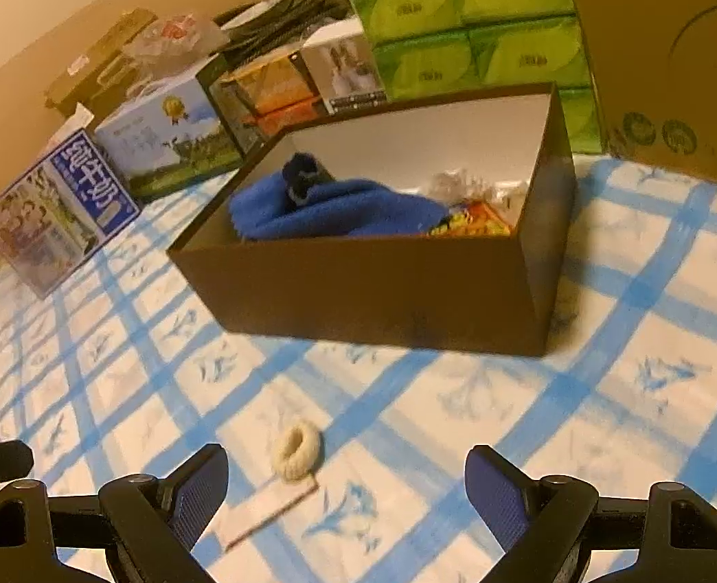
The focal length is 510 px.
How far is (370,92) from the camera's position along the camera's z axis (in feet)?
2.245

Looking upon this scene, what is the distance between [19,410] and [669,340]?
0.793m

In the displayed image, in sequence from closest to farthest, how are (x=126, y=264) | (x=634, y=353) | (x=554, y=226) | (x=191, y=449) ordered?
(x=634, y=353) → (x=554, y=226) → (x=191, y=449) → (x=126, y=264)

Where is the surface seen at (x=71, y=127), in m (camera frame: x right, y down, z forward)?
(-0.641, -0.382, 0.990)

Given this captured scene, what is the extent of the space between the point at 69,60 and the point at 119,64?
0.316 metres

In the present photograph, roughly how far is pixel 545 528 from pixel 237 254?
0.389 metres

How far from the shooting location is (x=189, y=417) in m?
0.470

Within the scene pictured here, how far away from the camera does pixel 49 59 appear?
1.341m

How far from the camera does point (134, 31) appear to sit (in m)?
1.323

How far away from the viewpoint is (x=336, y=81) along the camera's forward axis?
697mm

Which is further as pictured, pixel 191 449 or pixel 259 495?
pixel 191 449

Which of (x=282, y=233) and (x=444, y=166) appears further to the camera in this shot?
(x=444, y=166)

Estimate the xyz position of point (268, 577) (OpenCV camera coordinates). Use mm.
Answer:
(-62, 198, 316)

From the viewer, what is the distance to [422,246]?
0.336 meters

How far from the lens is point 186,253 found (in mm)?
464

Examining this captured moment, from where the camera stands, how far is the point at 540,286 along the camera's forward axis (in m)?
0.352

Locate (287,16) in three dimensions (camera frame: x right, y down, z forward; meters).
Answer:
(-0.201, -0.804, 1.338)

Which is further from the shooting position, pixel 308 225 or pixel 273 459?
pixel 308 225

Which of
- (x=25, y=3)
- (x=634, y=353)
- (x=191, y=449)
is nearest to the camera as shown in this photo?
(x=634, y=353)

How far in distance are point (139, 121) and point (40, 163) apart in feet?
0.695

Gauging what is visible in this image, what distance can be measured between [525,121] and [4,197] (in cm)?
89.3

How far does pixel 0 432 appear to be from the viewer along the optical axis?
1.980 ft

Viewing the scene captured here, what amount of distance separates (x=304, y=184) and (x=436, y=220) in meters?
0.142
